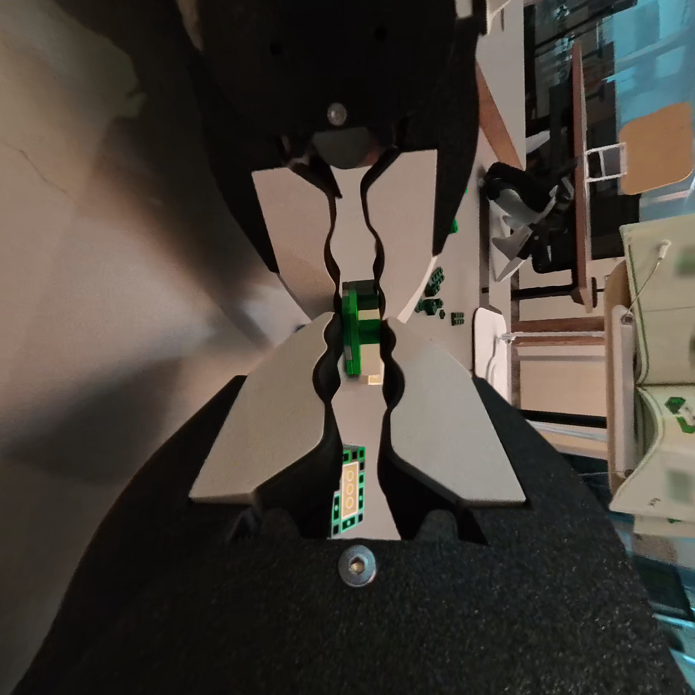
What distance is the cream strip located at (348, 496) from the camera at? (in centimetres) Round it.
20 centimetres
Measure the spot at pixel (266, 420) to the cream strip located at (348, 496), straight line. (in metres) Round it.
0.14 metres
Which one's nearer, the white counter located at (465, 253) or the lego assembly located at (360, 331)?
the lego assembly
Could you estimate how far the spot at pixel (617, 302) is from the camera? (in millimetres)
368 millimetres
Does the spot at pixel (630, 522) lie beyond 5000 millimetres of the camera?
no
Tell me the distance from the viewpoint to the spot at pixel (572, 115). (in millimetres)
1575 millimetres
